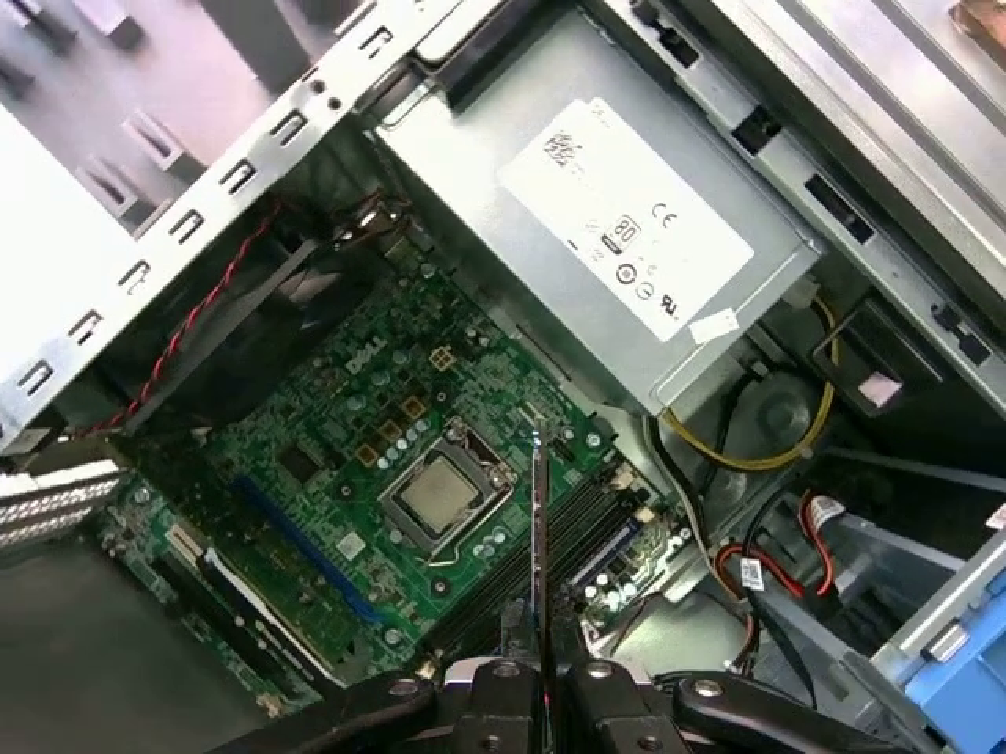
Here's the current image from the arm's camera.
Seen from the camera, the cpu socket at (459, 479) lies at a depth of 34 centimeters.
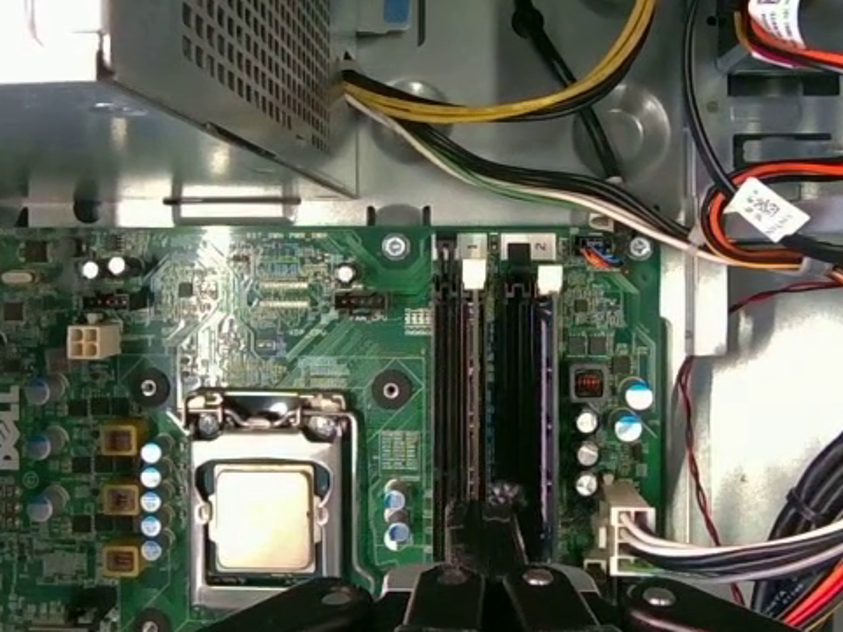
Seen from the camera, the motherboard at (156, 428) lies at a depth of 21 centimeters.
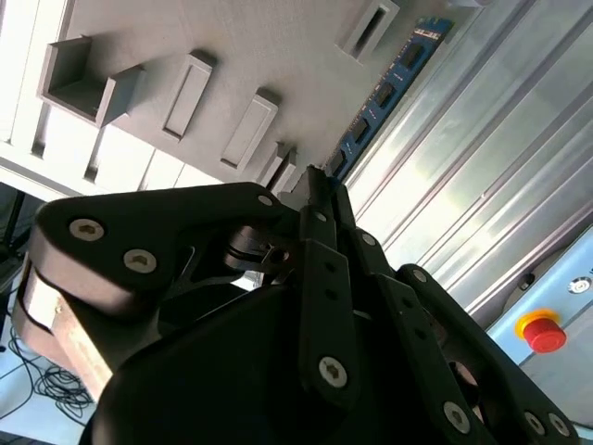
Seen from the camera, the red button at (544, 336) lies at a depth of 30 centimeters.
